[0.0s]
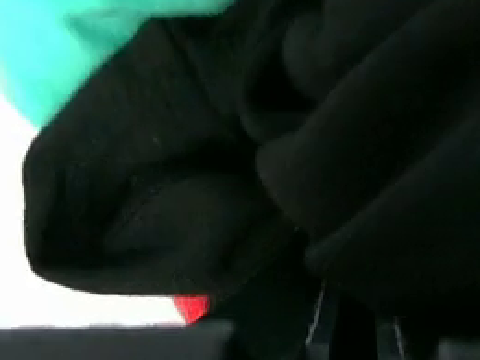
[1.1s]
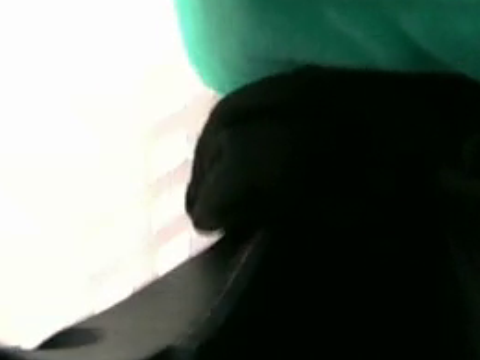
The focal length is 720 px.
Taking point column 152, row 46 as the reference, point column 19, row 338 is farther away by 8.7 centimetres.
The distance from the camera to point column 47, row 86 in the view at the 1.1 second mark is 22.0 centimetres.
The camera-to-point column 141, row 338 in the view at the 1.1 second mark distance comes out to 8.0 centimetres.
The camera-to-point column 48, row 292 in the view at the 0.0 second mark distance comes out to 26.0 centimetres.
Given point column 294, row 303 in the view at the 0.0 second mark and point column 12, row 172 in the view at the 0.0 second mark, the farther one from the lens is point column 12, row 172 in the view at the 0.0 second mark.
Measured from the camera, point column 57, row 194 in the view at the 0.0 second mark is 16.2 centimetres away.
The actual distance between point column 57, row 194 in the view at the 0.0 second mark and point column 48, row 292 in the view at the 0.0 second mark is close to 10.7 centimetres.
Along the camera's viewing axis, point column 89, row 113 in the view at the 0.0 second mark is 15.9 centimetres out.
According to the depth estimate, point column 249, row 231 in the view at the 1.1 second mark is 12.4 centimetres from the camera.
